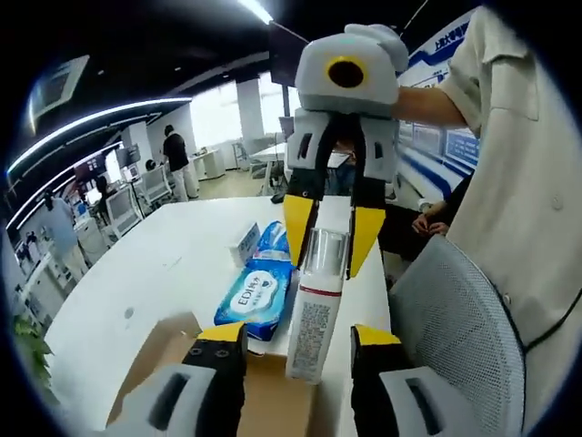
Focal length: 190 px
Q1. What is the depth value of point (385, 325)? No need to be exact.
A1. 29 cm

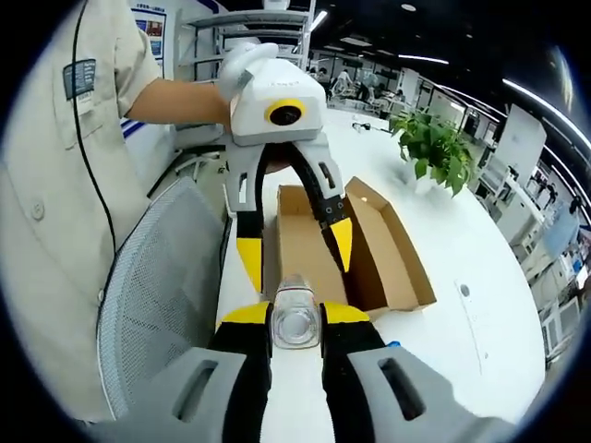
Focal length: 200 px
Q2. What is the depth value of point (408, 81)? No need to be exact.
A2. 423 cm

